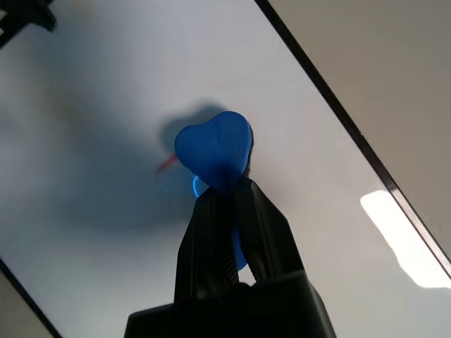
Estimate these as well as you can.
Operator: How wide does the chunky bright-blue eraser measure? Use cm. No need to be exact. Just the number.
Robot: 3
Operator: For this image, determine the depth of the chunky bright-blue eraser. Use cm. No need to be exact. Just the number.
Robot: 13
